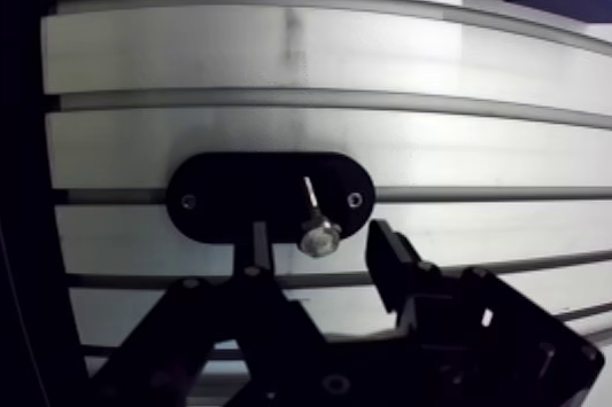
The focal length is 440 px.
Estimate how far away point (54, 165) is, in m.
0.215
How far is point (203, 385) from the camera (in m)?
0.259
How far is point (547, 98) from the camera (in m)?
0.213
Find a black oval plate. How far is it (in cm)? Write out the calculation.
Position in the image: (218, 200)
Edge pixels: (164, 197), (374, 197)
Span in pixels = 374 - 164 = 210 px
Physical span ~ 10.5 cm
Distance from the camera = focal length * physical span / span in pixels = 440 * 10.5 / 210 = 22.0 cm
